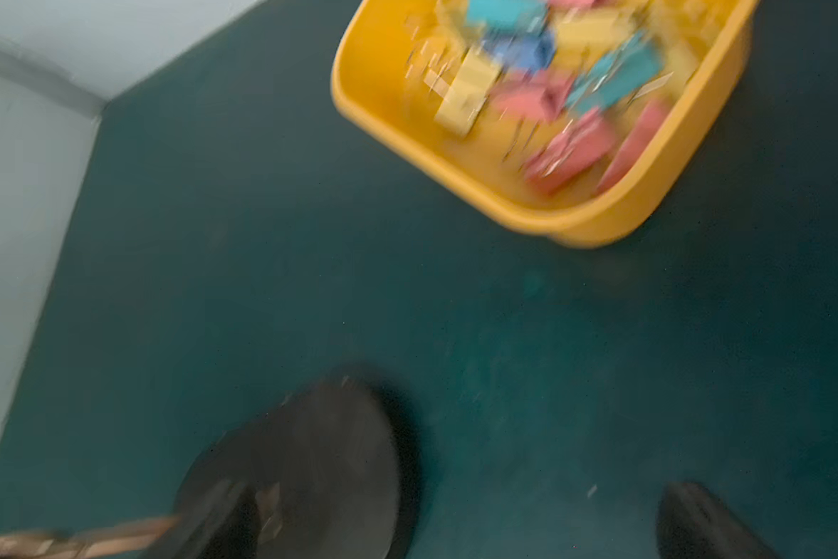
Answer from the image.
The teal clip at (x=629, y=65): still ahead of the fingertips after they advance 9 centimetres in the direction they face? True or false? True.
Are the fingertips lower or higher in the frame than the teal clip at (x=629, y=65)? Lower.
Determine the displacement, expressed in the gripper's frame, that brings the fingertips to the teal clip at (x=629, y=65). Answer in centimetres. 10.1 centimetres right, then 5.0 centimetres up, then 21.6 centimetres forward.
